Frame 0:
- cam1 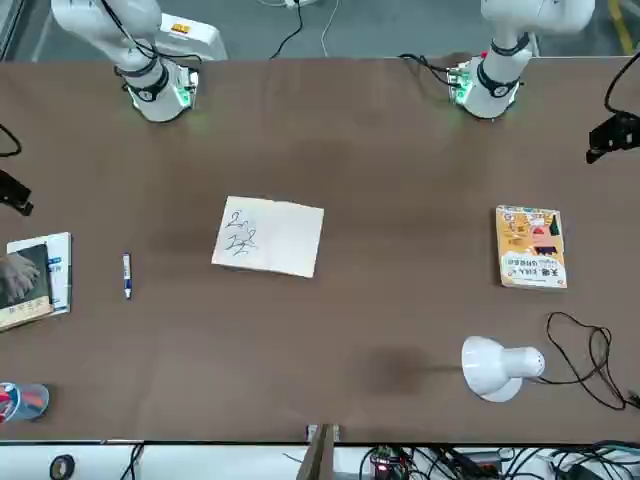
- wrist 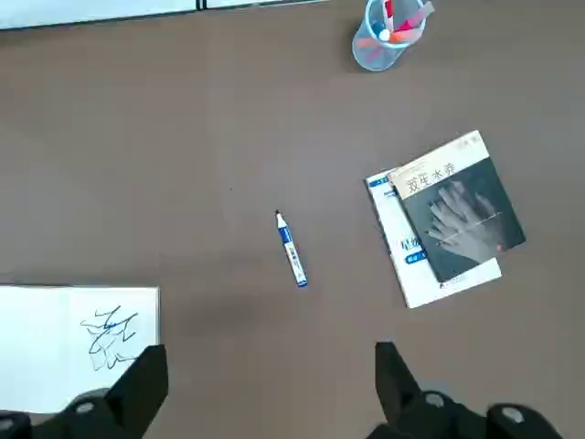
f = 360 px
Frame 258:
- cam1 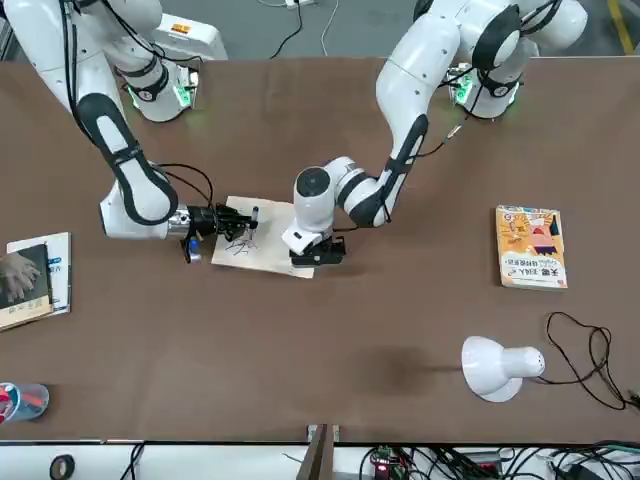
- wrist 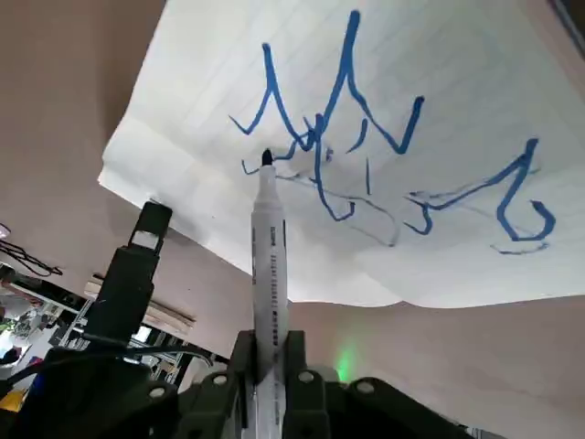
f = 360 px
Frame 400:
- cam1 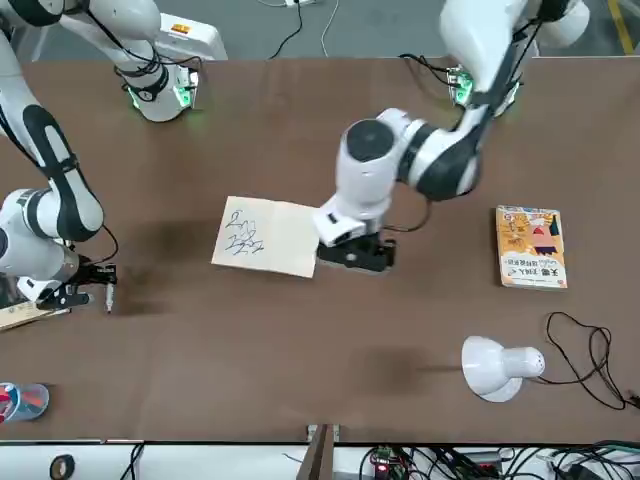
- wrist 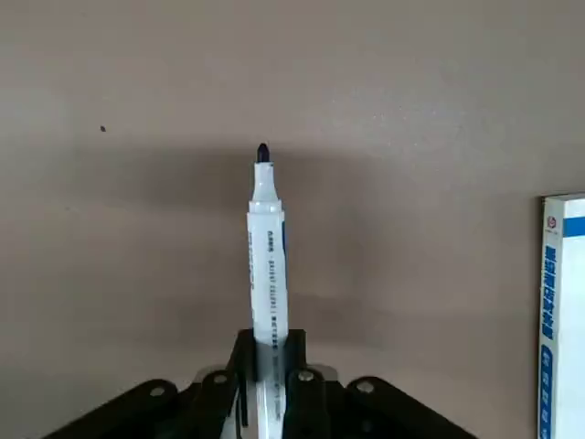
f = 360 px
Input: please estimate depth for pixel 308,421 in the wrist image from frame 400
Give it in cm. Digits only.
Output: 8.1
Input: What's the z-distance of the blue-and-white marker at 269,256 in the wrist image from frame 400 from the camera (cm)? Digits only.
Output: 13.4
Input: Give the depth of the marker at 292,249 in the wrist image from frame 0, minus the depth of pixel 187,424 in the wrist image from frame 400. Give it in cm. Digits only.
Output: 51.7
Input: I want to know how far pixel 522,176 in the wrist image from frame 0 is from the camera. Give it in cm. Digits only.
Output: 62.0
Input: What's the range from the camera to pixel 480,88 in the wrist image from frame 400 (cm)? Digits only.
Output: 16.9
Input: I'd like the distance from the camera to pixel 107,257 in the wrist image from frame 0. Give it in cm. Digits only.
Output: 60.1
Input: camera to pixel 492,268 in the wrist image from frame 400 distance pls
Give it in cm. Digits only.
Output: 18.4
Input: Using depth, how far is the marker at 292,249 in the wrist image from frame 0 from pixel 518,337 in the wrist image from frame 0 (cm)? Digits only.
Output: 43.6
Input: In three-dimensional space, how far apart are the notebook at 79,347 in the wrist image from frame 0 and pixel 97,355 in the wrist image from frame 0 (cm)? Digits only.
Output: 3.3
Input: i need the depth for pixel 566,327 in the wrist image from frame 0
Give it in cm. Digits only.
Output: 63.1
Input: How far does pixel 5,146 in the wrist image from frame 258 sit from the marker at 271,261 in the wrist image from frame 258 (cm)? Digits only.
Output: 28.4
